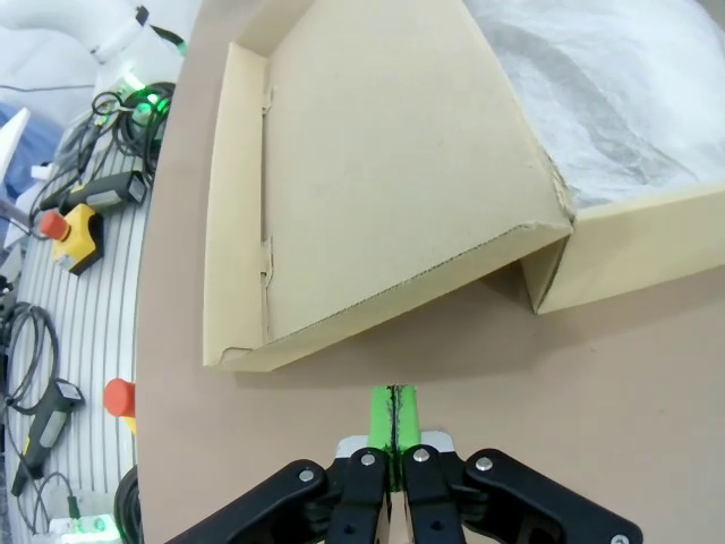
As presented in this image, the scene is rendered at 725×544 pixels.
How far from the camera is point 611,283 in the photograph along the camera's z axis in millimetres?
195

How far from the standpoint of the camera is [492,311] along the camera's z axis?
0.798ft

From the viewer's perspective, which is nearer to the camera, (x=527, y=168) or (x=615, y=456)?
(x=527, y=168)

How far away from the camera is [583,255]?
15.2 cm

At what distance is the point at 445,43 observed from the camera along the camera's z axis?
183 millimetres

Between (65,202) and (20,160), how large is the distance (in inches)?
55.21

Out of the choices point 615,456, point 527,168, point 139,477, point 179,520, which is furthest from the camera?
point 139,477

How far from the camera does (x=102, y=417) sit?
44.6 centimetres

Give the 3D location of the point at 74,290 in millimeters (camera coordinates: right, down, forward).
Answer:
(-463, 13, 548)

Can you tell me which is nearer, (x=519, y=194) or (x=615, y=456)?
(x=519, y=194)

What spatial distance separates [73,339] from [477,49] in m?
0.634

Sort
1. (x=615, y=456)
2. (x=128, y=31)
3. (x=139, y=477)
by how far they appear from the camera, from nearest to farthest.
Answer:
(x=615, y=456), (x=139, y=477), (x=128, y=31)

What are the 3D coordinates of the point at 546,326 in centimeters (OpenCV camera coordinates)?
(11.2, 2.7, 23.0)

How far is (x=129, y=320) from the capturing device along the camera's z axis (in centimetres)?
48.7

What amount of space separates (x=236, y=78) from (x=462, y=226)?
304 mm

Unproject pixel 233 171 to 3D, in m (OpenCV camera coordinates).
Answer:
(-0.103, -0.089, 0.312)

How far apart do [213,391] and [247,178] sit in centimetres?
16.9

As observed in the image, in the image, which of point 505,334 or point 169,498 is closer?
point 505,334

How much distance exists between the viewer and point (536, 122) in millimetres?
200

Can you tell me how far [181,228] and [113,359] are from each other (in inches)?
10.21

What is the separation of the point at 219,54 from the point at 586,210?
482 mm

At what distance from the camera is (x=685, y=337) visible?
0.200 m

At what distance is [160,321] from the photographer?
0.316m
